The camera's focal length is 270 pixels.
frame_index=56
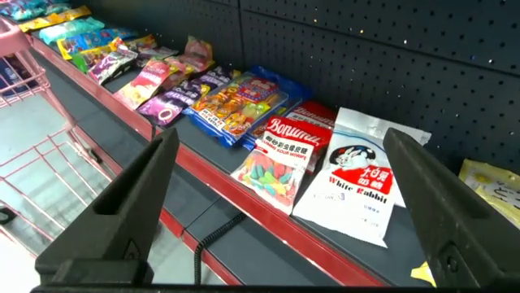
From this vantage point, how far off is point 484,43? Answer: ~15.2 inches
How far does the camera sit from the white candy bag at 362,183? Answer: ~16.5 inches
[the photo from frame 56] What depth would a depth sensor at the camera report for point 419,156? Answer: ~4.2 inches
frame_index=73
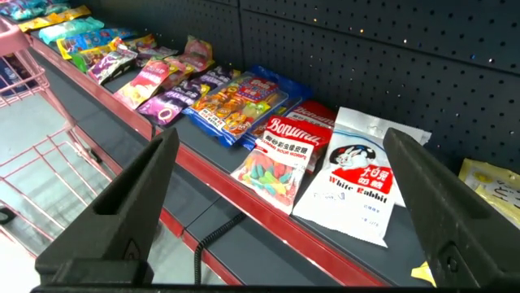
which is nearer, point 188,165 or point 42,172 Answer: point 188,165
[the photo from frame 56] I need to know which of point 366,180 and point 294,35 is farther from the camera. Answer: point 294,35
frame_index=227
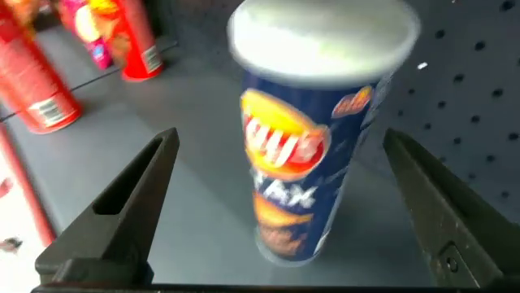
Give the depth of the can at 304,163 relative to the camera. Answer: ~4.7 inches
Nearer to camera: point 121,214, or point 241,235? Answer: point 121,214
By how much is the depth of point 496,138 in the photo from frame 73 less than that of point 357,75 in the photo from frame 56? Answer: 3.9 inches
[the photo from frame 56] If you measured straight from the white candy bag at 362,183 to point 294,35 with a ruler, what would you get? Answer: ~14.0 inches
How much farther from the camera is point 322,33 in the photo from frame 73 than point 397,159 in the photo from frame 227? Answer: 16.7 inches
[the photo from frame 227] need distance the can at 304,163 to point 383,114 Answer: ~7.6 inches
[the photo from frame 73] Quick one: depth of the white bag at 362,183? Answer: ~16.4 inches
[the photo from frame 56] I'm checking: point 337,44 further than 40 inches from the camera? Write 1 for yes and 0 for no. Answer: 0
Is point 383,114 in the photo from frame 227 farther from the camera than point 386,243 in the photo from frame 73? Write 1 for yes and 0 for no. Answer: 0
